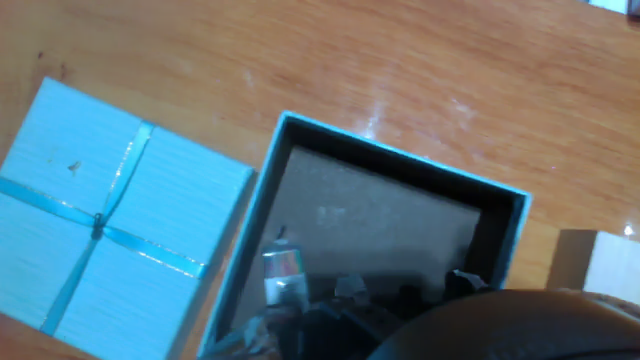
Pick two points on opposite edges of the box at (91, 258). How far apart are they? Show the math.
Physical size ~ 13.8 cm
Edge pixels: (57, 337), (151, 124)
Size in the image = sqrt((151 - 57)**2 + (337 - 124)**2) = 233 px
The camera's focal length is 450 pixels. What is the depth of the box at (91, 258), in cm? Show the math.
Depth = focal length * physical size / size in the image = 450 * 13.8 / 233 = 26.7 cm
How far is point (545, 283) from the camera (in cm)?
29.7
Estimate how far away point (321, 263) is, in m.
0.299
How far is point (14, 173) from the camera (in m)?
0.281
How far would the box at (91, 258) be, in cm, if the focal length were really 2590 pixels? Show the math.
Depth = focal length * physical size / size in the image = 2590 * 13.8 / 233 = 153.4 cm
